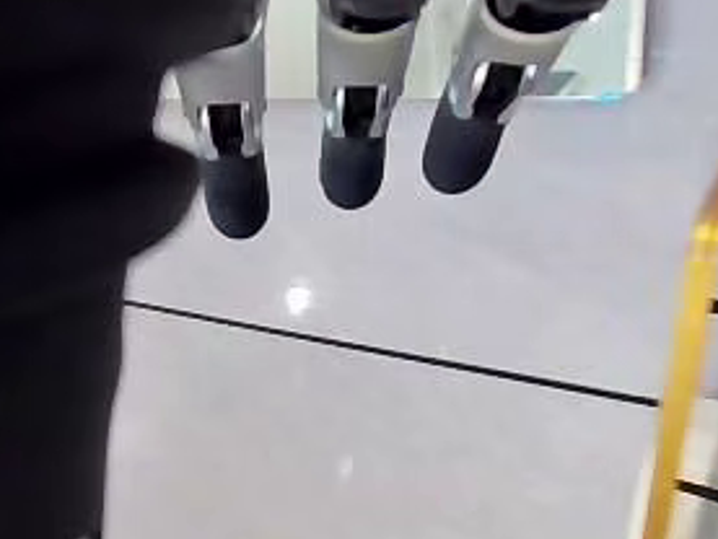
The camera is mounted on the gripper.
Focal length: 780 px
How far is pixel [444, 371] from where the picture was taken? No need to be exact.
roughly 63 centimeters

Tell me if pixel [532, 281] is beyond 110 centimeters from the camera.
no

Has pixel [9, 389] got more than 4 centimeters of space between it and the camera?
yes

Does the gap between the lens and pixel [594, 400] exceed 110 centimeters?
no

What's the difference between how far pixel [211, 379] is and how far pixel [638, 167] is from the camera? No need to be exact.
roughly 28 centimeters

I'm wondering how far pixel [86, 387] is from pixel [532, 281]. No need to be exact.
roughly 51 centimeters

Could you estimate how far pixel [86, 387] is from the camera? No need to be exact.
roughly 7 centimeters

